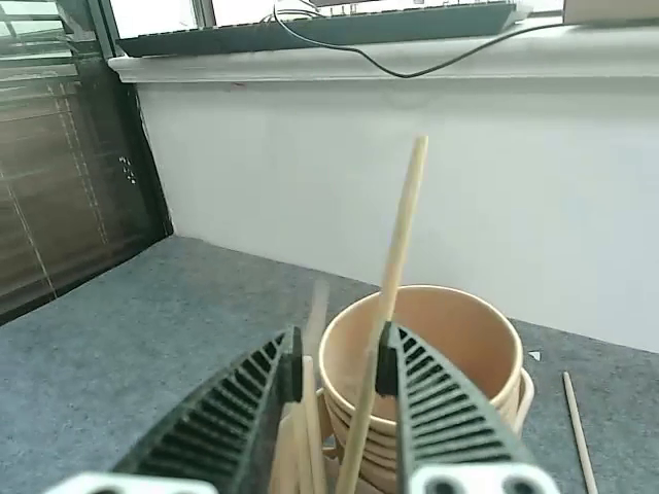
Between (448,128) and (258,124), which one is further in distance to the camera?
(258,124)

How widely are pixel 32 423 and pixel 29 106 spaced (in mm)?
365

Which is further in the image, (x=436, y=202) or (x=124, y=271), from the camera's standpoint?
(x=124, y=271)

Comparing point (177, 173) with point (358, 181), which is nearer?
point (358, 181)

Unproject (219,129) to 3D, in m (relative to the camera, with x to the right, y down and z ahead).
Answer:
(-0.151, -0.148, 0.581)

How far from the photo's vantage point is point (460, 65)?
367 millimetres

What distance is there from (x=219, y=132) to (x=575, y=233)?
41.9cm

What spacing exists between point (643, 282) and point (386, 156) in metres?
0.253

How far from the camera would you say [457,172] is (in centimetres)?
43.5

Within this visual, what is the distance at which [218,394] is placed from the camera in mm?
96

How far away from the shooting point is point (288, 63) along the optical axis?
44.6cm

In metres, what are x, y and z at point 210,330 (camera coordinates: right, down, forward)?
(-0.149, 0.095, 0.531)

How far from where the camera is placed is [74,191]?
61.4 cm

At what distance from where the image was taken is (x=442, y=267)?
49.3 cm

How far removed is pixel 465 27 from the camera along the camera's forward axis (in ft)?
1.140

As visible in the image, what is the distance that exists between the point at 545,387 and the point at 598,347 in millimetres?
78

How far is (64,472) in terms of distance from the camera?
1.223 feet
